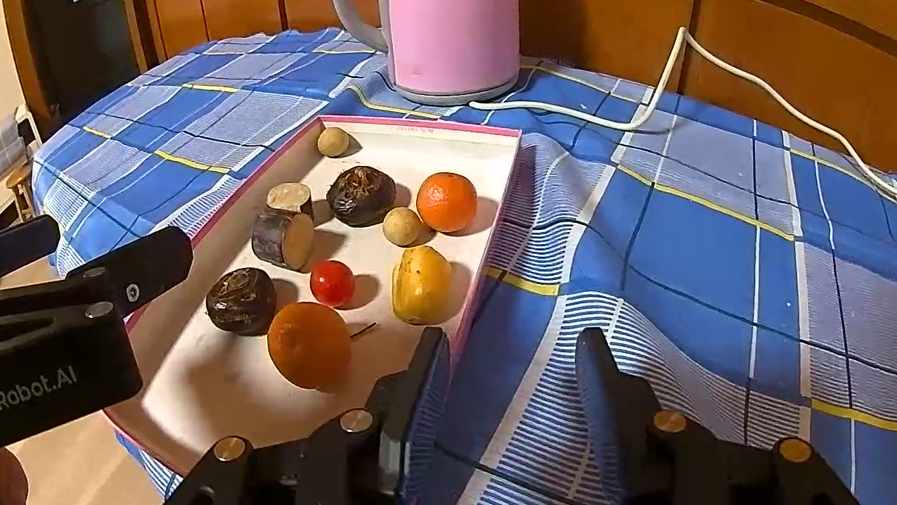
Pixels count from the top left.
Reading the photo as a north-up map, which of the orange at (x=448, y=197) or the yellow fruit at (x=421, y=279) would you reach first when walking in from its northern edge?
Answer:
The orange.
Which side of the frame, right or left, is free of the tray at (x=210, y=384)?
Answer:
Right.
